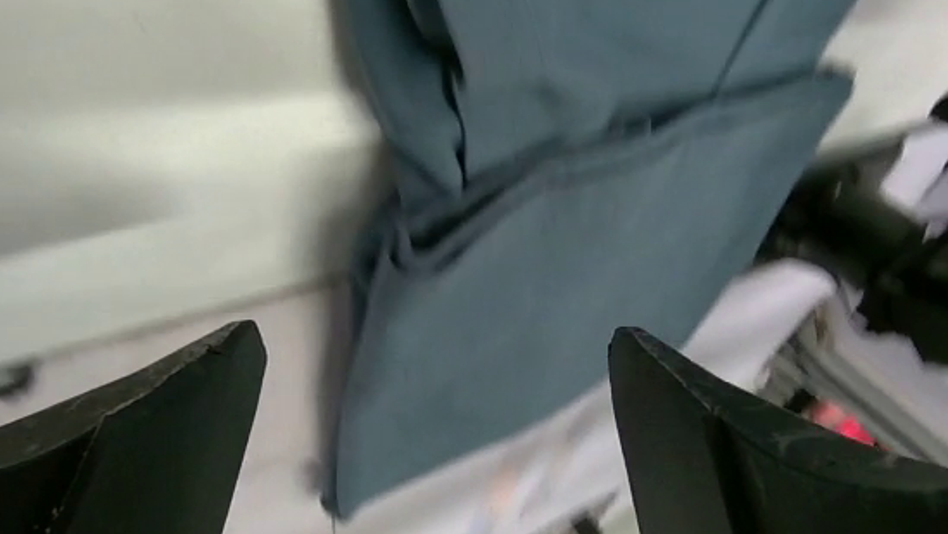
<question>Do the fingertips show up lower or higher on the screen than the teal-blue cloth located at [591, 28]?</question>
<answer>lower</answer>
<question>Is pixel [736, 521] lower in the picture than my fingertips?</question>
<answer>yes</answer>
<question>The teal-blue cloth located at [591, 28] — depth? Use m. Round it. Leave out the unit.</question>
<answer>0.20</answer>
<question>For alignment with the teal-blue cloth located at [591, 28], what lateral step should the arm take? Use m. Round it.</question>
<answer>right 0.04</answer>
